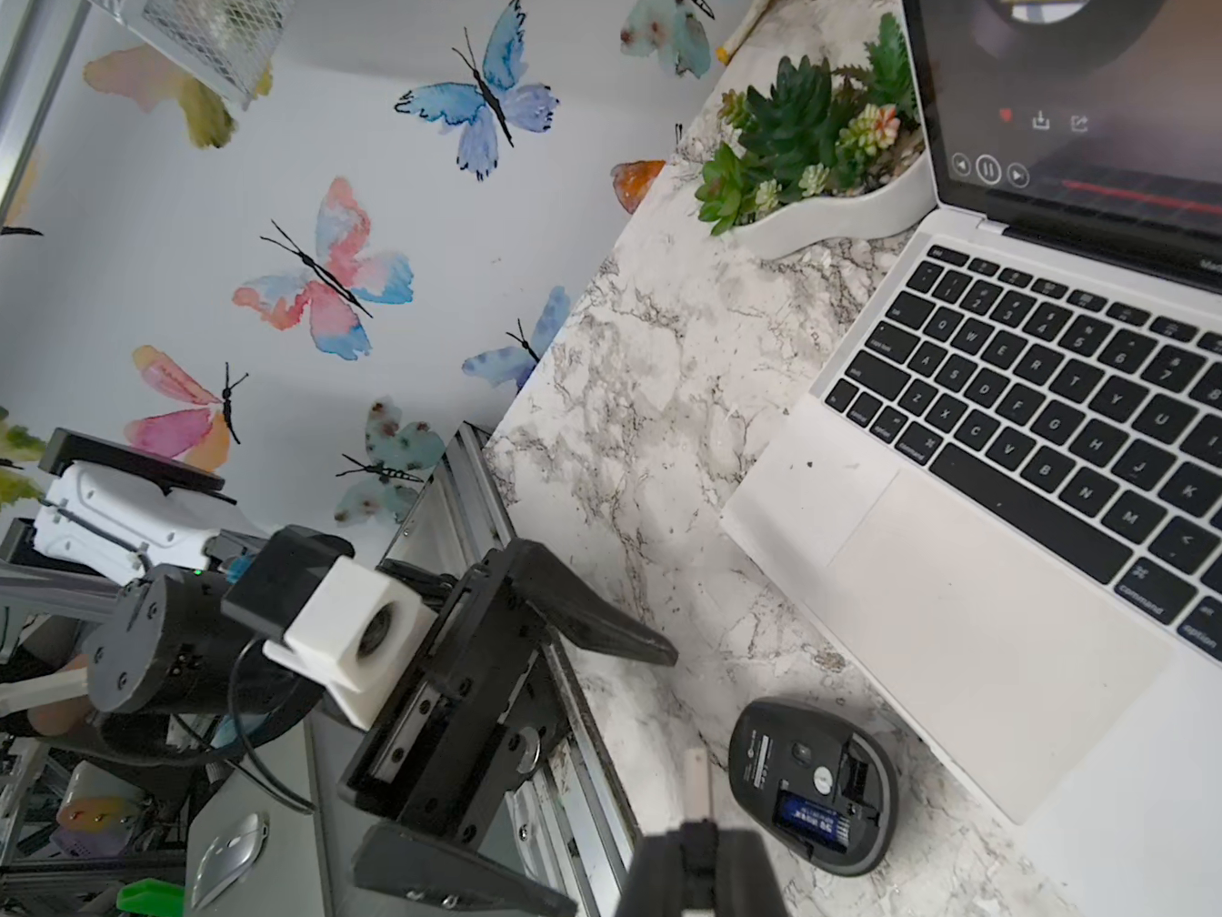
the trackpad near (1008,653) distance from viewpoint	25.7 centimetres
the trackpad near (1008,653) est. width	8.7 centimetres
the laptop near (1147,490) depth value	24.1 centimetres
